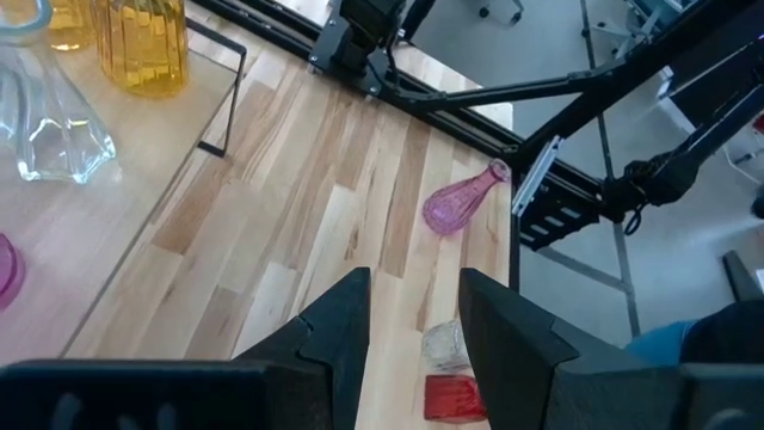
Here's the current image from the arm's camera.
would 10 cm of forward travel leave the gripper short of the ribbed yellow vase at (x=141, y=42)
yes
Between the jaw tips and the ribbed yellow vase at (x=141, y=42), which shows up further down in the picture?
the jaw tips
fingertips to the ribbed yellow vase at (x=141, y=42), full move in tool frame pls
19.9 cm left, then 8.2 cm up, then 22.7 cm forward
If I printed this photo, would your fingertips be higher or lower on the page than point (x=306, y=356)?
higher
